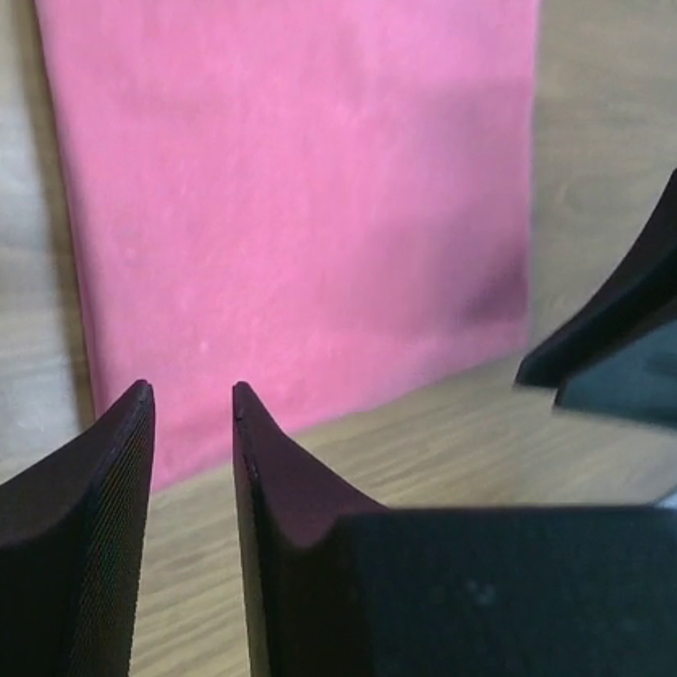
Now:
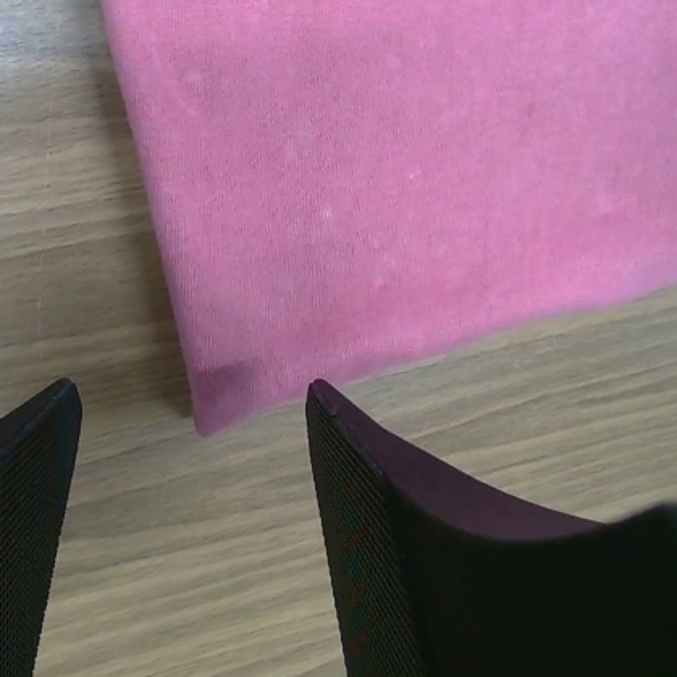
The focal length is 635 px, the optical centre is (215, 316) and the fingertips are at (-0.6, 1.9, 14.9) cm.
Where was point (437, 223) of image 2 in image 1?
[269, 354]
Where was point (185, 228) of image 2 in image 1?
[118, 351]
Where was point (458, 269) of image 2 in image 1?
[284, 384]
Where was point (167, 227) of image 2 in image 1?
[108, 350]
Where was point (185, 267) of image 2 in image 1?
[116, 379]
